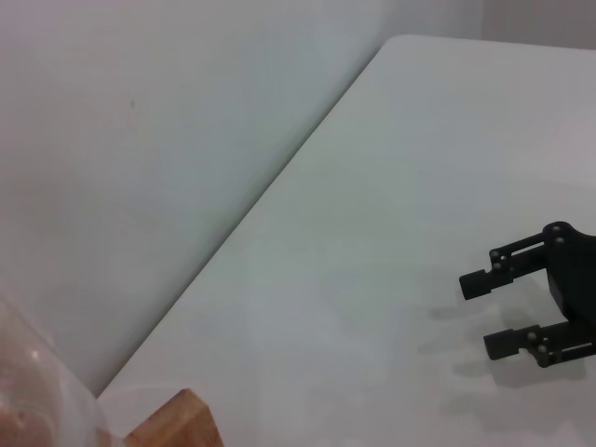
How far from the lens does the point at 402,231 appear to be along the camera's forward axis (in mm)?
495

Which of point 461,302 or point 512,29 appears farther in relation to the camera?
point 512,29

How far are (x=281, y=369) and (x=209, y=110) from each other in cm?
20.9

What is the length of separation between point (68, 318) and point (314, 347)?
171mm

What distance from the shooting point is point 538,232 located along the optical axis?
1.562 feet

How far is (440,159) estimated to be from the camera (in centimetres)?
56.1

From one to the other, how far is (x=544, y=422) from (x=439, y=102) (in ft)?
1.249

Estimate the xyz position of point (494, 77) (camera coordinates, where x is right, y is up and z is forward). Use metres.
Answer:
(0.234, 0.173, 0.660)

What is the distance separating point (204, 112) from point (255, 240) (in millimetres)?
125

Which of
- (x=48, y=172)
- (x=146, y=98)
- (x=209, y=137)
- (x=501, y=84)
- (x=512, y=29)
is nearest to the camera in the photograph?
(x=48, y=172)

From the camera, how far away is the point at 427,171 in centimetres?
55.0

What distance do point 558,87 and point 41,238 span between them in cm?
55.2

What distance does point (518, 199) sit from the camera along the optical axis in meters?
0.507

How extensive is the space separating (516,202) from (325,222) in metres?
0.169

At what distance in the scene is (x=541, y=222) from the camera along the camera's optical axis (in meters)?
0.484

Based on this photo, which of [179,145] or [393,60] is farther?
[393,60]

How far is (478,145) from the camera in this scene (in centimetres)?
57.1

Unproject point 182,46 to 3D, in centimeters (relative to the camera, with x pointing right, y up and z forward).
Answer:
(-7.8, 12.8, 40.4)

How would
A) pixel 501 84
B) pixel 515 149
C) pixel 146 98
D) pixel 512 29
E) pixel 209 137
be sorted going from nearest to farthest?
1. pixel 146 98
2. pixel 209 137
3. pixel 515 149
4. pixel 501 84
5. pixel 512 29

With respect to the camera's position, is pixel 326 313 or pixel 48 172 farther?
pixel 326 313

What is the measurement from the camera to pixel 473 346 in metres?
0.404

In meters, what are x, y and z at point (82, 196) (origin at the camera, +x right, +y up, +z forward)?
(-0.132, 0.019, 0.361)

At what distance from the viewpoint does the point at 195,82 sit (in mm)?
428
